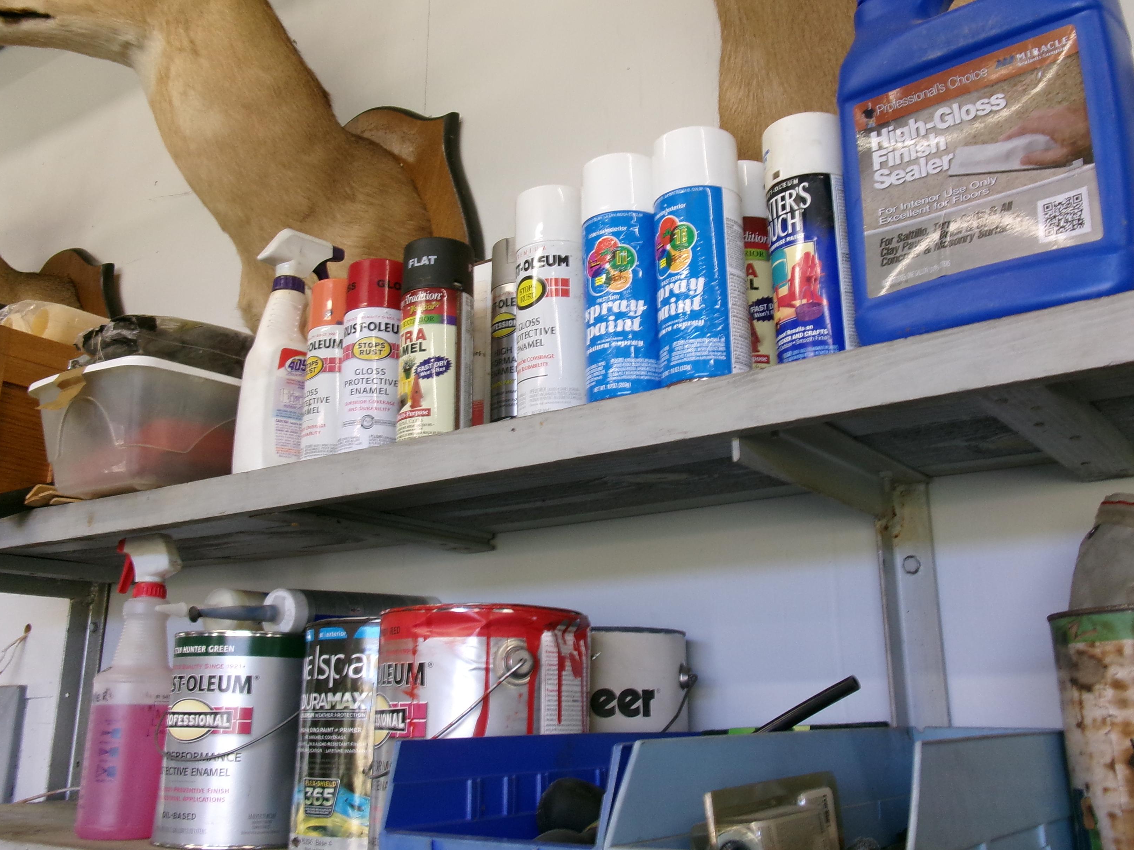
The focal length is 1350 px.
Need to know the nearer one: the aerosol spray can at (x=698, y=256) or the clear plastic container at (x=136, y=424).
aerosol spray can
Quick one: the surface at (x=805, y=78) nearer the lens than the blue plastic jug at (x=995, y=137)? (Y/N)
N
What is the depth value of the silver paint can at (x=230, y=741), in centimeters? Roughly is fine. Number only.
120
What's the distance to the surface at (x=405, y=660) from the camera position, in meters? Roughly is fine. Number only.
1.08
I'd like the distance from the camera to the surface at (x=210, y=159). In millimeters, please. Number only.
1680
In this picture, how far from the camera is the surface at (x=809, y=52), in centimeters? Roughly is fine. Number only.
135
